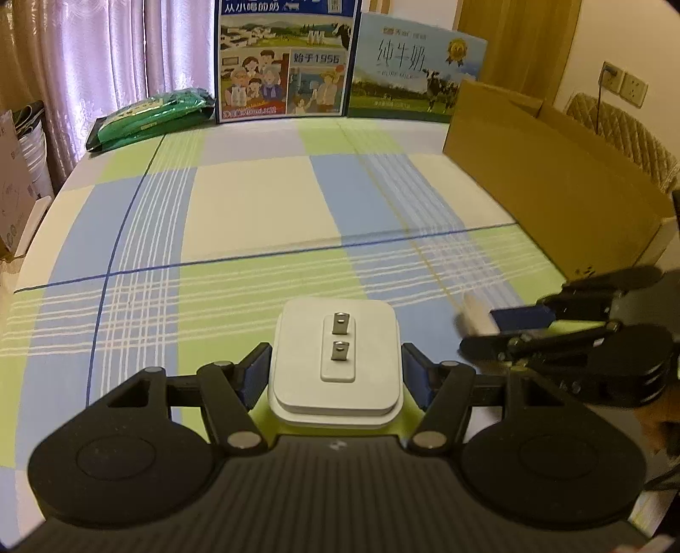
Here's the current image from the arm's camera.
**Question:** Estimate the true distance between the white plug adapter located at (336, 365) and the green packet located at (153, 114).
**Answer:** 48.2cm

**Question:** Estimate the true distance between the spot at pixel (497, 360) and the open cardboard box located at (552, 191).
**Answer:** 23.0cm

**Question:** Estimate the true distance between the tablecloth located at (254, 204) and the spot at pixel (558, 403).
**Answer:** 30.8cm

